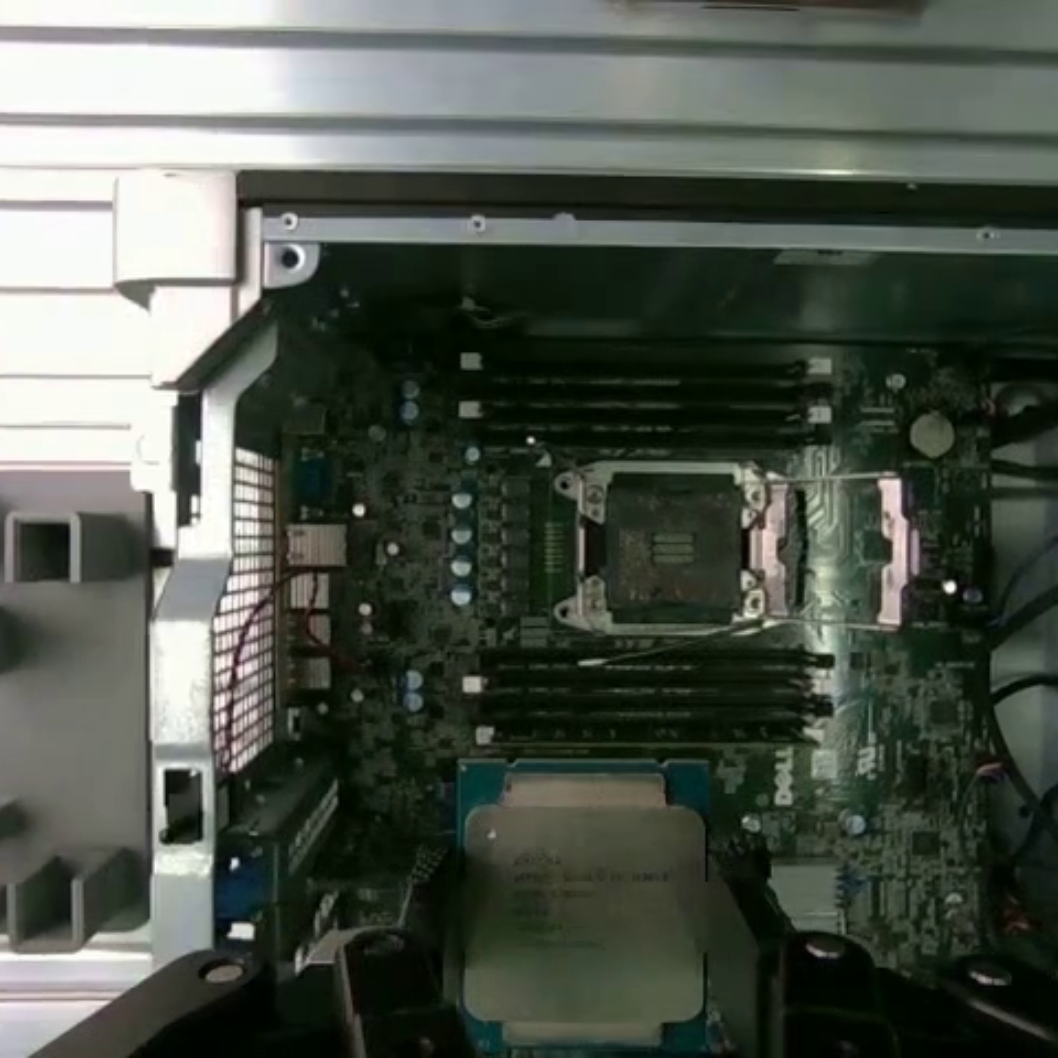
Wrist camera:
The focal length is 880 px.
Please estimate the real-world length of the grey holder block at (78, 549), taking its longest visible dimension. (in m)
0.054 metres.

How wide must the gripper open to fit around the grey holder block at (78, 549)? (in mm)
29 millimetres.

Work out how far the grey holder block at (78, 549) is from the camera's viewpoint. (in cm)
35.2 centimetres.

